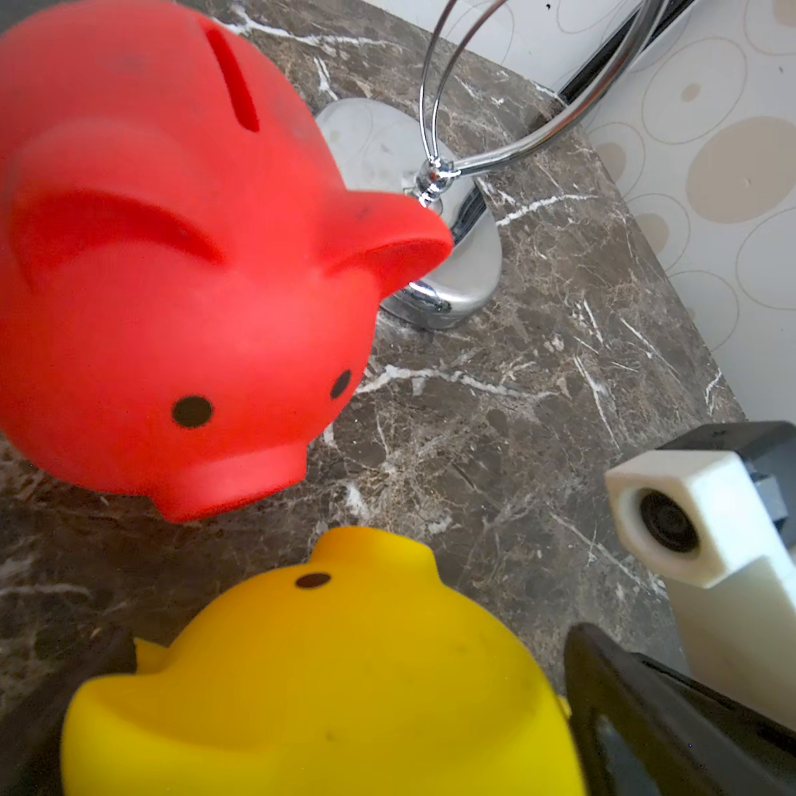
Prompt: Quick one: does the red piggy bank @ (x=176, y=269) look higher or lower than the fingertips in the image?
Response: Higher

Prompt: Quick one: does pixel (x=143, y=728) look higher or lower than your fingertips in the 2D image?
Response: Lower

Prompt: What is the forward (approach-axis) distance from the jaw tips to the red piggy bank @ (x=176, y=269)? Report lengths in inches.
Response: 0.5 in

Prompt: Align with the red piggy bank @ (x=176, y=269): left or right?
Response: Left

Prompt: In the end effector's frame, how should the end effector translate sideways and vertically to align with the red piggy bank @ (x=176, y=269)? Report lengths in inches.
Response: 1.1 in to the left, then 2.8 in up

